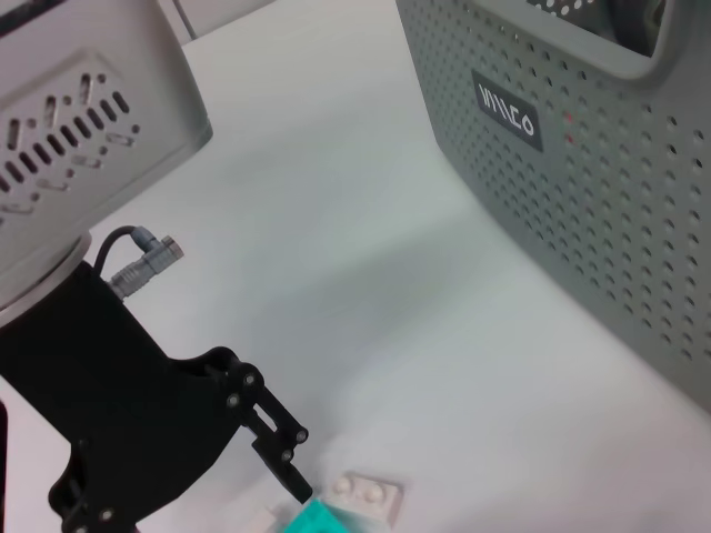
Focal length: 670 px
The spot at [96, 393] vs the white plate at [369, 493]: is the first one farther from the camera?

No.

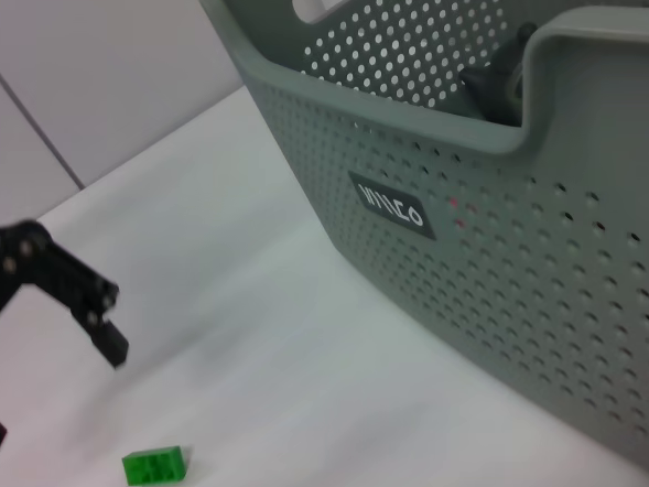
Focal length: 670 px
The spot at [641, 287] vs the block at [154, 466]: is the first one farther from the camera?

No.

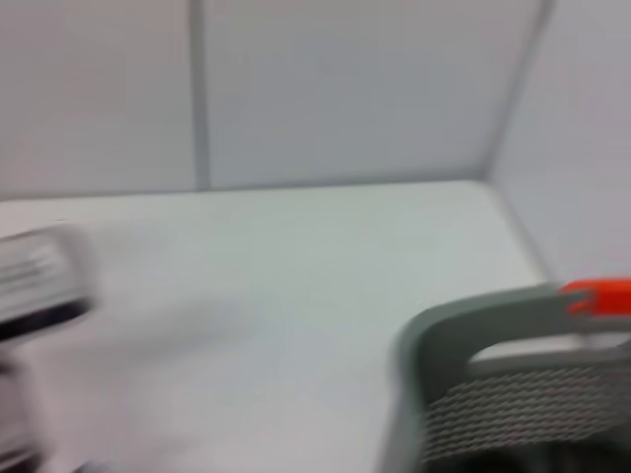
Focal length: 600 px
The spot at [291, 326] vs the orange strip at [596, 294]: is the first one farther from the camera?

Yes.

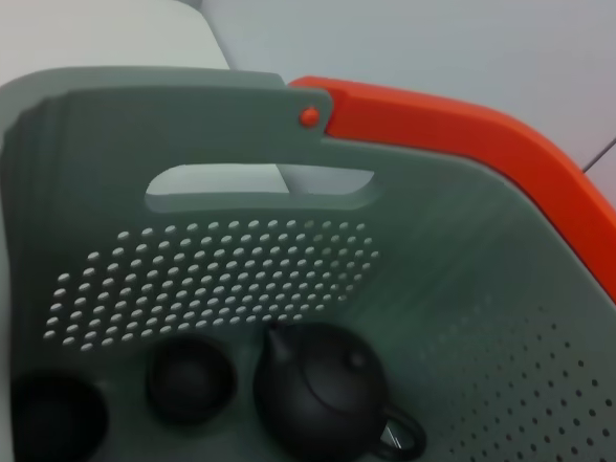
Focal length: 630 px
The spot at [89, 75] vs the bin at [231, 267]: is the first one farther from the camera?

No.

